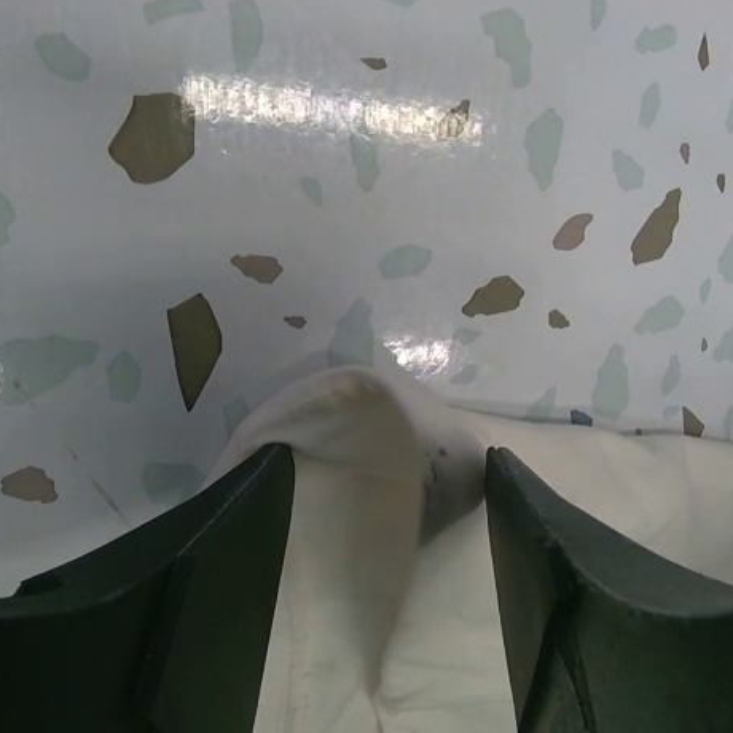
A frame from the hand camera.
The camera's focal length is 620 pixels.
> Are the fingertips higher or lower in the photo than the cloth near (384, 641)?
Higher.
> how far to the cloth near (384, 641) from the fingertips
2.5 in.
